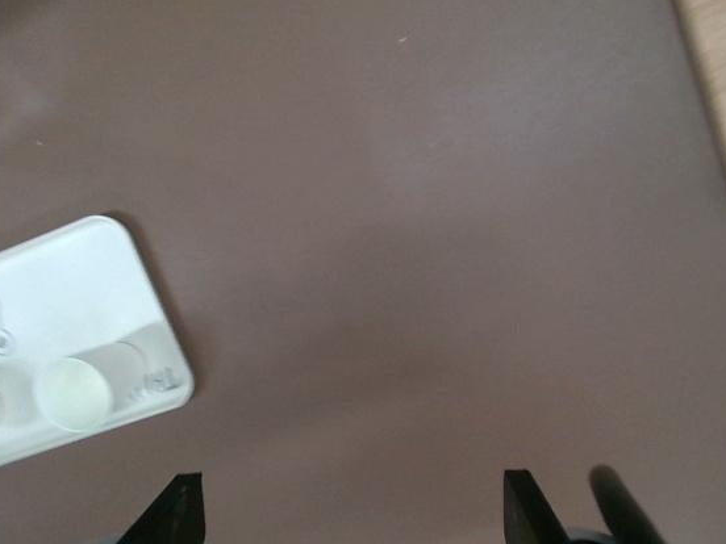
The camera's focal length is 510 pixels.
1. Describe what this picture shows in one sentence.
A mostly bare brown surface is seen from above, with part of a white, round-cornered tray holding a pale round item at the left and dark gripper fingers at the bottom edge.
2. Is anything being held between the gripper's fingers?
No, nothing is held.
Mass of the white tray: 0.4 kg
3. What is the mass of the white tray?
0.4 kg
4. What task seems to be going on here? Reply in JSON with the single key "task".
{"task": "working with the items on a white tray on a brown surface"}
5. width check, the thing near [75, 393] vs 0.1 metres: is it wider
no
